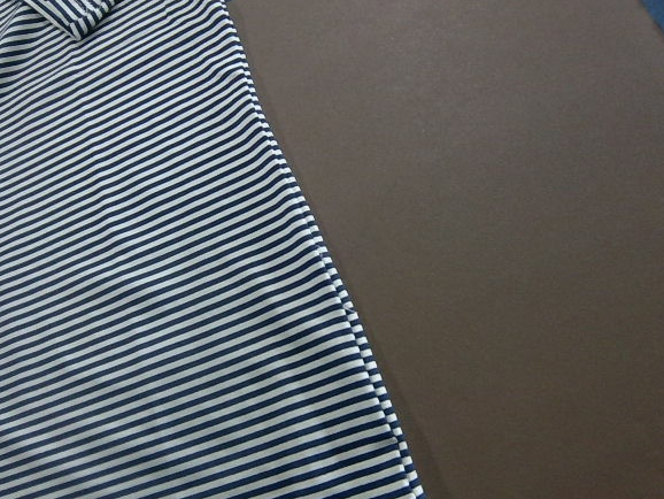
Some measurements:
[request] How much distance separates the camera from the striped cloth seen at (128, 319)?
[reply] Approx. 29.3 cm
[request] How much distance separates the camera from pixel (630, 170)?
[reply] Approx. 24.7 cm
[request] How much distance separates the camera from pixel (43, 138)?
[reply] Approx. 33.5 cm
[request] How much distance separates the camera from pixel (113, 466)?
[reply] Approx. 27.6 cm
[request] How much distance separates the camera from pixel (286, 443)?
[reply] Approx. 25.6 cm
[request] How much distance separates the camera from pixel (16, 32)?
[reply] Approx. 35.4 cm
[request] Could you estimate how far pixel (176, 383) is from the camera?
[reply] Approx. 27.8 cm
